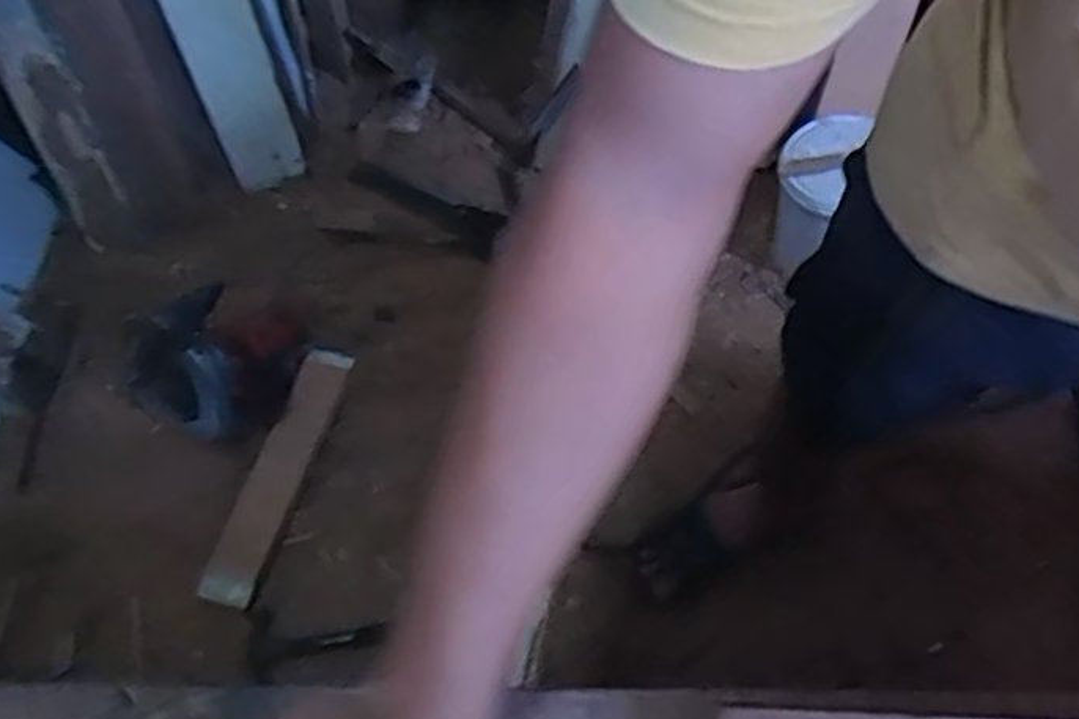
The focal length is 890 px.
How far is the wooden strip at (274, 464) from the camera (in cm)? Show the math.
Edges: (331, 351), (219, 605)
Physical size ≈ 40.4 cm
Apparent size = √((331 − 219)² + (605 − 351)²) = 278 px
Depth = focal length × physical size / apparent size = 890 × 40.4 / 278 = 129.3 cm
